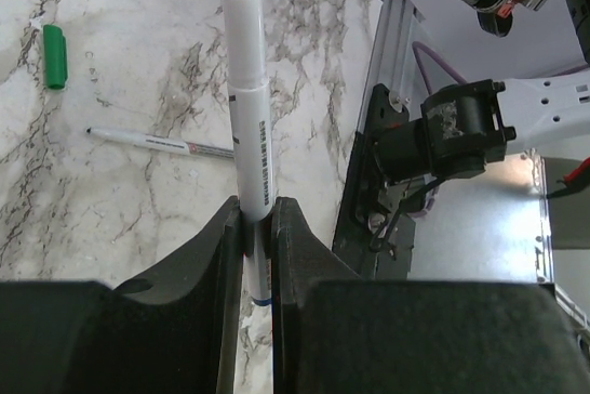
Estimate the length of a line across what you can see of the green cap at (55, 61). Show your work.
Real span ≈ 4.3 cm
Opposite edges: (53, 24), (57, 89)
Span in pixels = √((57 − 53)² + (89 − 24)²) = 65 px
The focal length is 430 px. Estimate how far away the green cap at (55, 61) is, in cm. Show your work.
Distance from the camera = focal length × real span / span in pixels = 430 × 4.3 / 65 = 28.4 cm
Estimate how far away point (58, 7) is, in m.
0.293
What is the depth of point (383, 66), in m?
0.575
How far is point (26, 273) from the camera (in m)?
0.240
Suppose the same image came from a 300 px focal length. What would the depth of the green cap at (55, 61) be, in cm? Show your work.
Distance from the camera = focal length × real span / span in pixels = 300 × 4.3 / 65 = 19.8 cm
